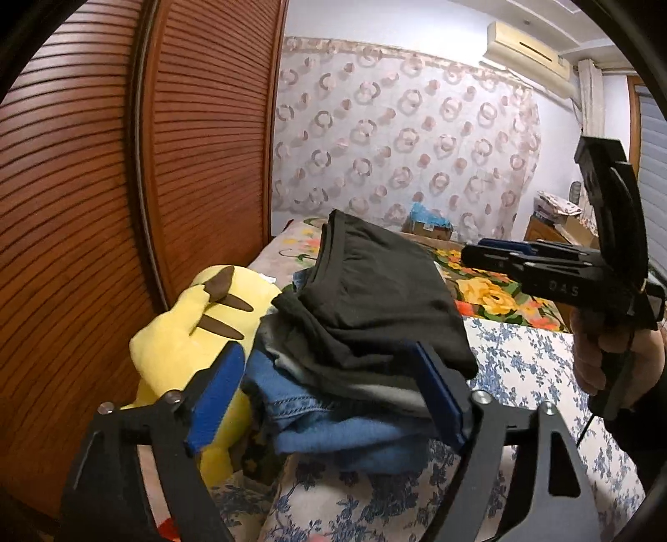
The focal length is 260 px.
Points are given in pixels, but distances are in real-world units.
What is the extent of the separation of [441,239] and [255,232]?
126.0 centimetres

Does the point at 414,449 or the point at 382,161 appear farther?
the point at 382,161

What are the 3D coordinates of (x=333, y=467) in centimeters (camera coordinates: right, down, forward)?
(0.6, 15.5, 17.2)

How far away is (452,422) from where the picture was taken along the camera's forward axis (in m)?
0.063

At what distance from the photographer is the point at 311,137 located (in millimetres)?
1673

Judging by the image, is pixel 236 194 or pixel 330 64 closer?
pixel 236 194

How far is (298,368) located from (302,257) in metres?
0.738

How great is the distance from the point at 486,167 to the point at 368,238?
1.839 meters

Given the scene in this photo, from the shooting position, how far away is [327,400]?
0.156 m

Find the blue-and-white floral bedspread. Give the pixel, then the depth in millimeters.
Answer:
(521, 375), 256 millimeters

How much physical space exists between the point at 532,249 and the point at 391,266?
166 millimetres

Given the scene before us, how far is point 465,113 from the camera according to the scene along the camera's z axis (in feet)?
4.371

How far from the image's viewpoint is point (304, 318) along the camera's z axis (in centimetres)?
15.6

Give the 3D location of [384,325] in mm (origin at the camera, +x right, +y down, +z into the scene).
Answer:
(38, 29, 161)

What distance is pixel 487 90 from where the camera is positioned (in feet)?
3.866

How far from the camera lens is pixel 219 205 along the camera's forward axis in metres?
0.707

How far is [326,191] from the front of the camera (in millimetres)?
1877

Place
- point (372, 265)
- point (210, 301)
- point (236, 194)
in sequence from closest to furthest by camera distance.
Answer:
point (372, 265)
point (210, 301)
point (236, 194)

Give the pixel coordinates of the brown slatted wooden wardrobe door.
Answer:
(104, 188)
